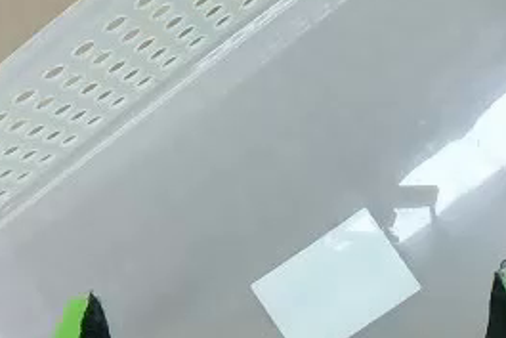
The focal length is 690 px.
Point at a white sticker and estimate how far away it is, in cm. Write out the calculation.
Position in the image: (346, 277)
Edge pixels: (277, 327), (392, 248)
Apparent size = √((392 - 277)² + (327 - 248)²) = 140 px
Physical size ≈ 5.0 cm
Distance = focal length × physical size / apparent size = 690 × 5.0 / 140 = 24.6 cm
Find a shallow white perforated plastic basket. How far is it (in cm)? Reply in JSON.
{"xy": [394, 73], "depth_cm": 24.5}
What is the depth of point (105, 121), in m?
0.253
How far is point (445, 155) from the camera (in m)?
0.238
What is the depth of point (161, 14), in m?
0.210
